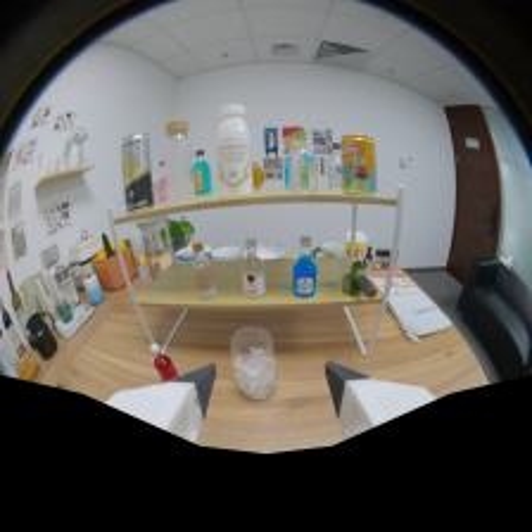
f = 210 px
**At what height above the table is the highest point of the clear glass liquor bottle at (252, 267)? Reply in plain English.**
Its top is 25.4 cm up.

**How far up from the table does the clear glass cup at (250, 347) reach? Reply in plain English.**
Its top is 13.0 cm up.

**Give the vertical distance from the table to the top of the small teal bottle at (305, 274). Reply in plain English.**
Its top is 25.5 cm up.

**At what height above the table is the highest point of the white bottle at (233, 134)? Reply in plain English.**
It reaches 46.4 cm.

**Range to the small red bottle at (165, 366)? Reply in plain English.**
Somewhere near 32.4 cm.

